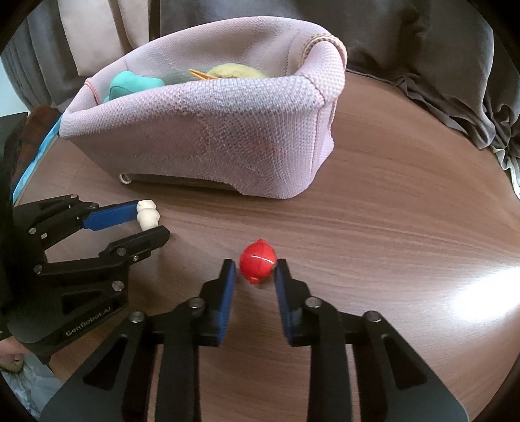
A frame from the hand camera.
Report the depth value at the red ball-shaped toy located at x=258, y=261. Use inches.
The camera is 4.4 in from the red ball-shaped toy located at x=258, y=261.
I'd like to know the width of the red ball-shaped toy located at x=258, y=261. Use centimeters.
2.4 cm wide.
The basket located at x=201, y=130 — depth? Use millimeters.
I'd say 88 mm.
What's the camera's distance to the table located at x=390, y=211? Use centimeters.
Estimated at 14.3 cm.
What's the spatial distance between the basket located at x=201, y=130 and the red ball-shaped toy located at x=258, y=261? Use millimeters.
roughly 76 mm
